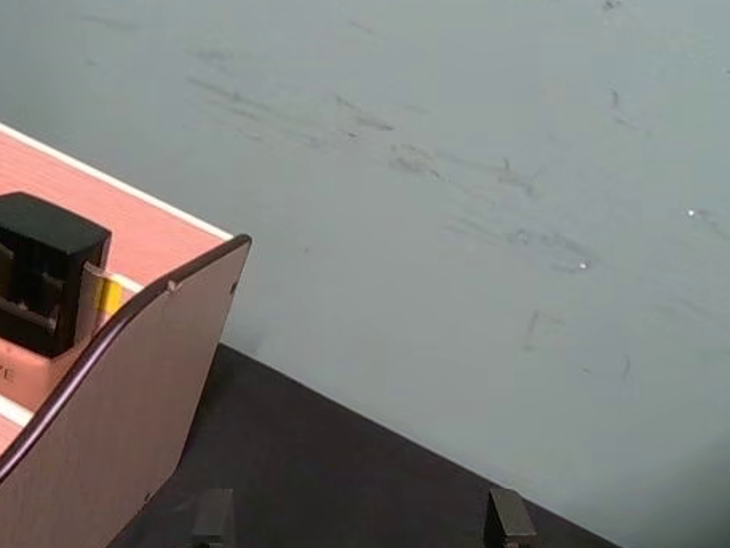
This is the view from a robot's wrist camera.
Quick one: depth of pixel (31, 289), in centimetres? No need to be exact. 19
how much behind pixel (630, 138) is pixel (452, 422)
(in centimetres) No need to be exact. 8
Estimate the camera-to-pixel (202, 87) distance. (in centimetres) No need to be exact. 41
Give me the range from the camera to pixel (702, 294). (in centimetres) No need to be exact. 37
